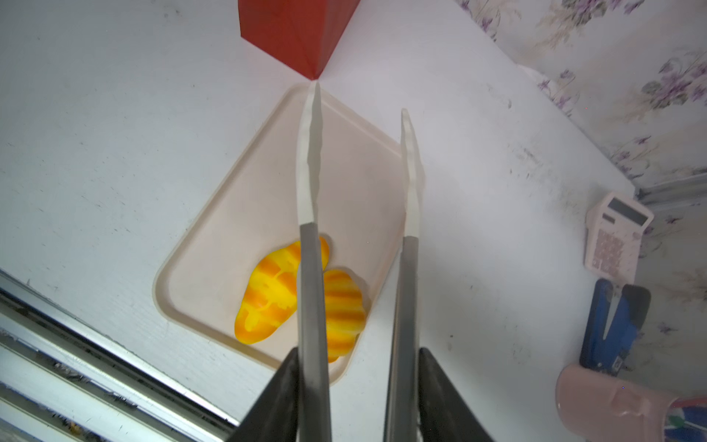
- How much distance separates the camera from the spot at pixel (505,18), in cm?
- It's about 50.0 cm away.
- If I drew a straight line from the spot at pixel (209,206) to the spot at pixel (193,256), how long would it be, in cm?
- It's about 5.3 cm.
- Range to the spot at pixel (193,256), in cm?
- Depth: 26.9 cm.
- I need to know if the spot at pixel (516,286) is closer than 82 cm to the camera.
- Yes
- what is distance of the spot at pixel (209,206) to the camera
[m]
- Roughly 0.280 m.
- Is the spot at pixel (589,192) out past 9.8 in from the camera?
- Yes
